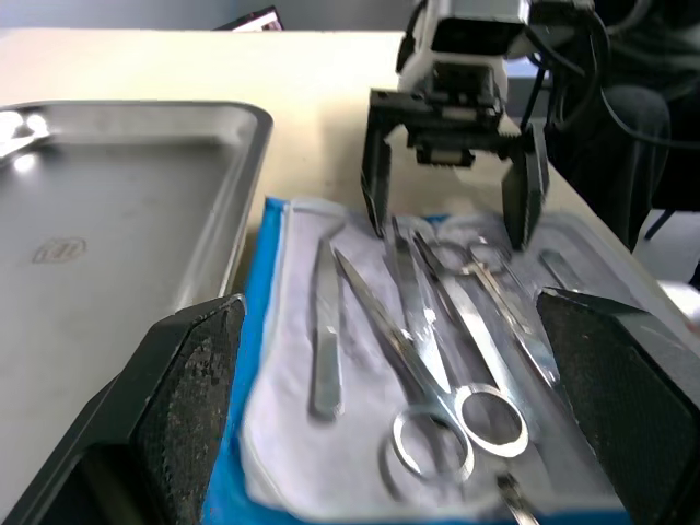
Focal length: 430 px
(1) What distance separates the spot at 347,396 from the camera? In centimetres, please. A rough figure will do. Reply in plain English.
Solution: The distance between the lens and the spot at 347,396 is 15 centimetres.
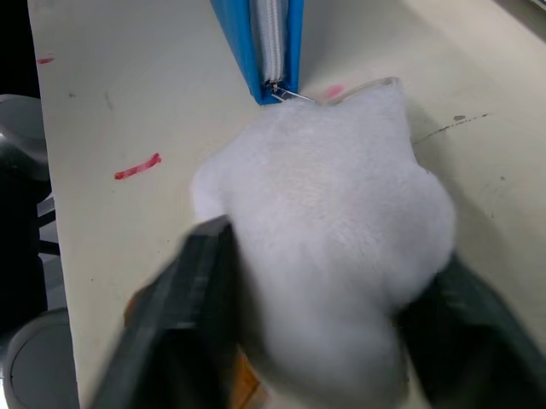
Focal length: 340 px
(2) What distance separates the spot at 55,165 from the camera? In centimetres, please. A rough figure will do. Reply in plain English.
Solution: The distance between the lens and the spot at 55,165 is 14 centimetres.
